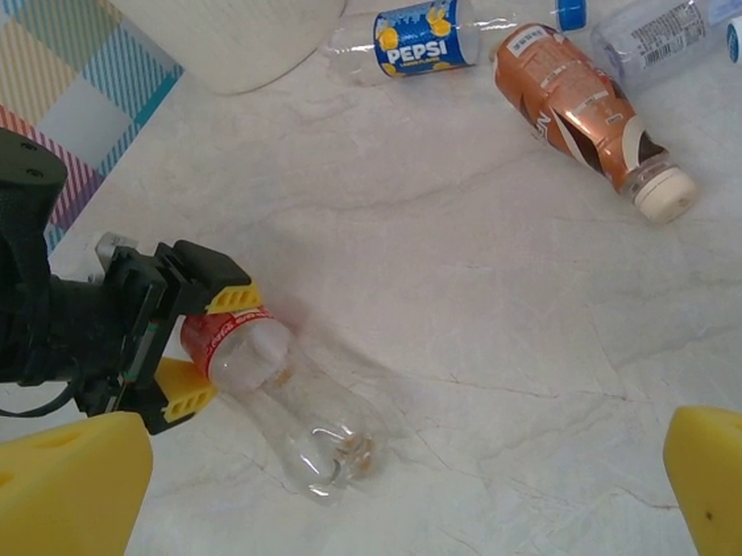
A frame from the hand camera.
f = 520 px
versus the blue label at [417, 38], the white cap at [671, 193] in camera depth: closer
The correct sideways move for the gripper to avoid the blue-labelled bottle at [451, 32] is to the left.
The way the blue-labelled bottle must go, vertically in the frame, to land at the white cap at [671, 193] is down.
To reach the blue label, the white cap at [671, 193] would have to move horizontally in the image, toward the left.
Considering only the image's vertical axis, the way the white cap at [671, 193] lies from the blue label is down.
